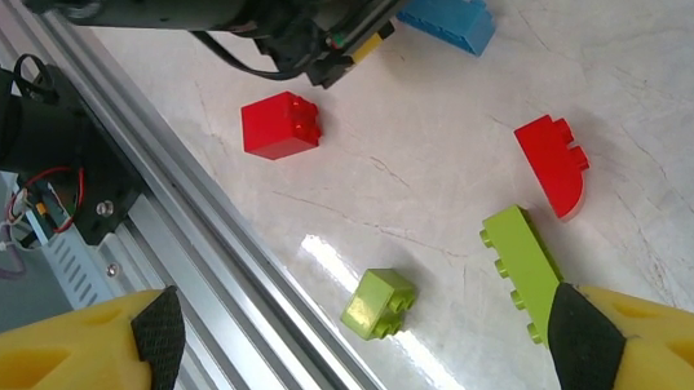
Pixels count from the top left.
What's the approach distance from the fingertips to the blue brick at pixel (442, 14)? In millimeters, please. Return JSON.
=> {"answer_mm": 218}
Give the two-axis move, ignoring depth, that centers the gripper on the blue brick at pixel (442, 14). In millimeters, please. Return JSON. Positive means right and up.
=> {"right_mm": 46, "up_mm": 0}
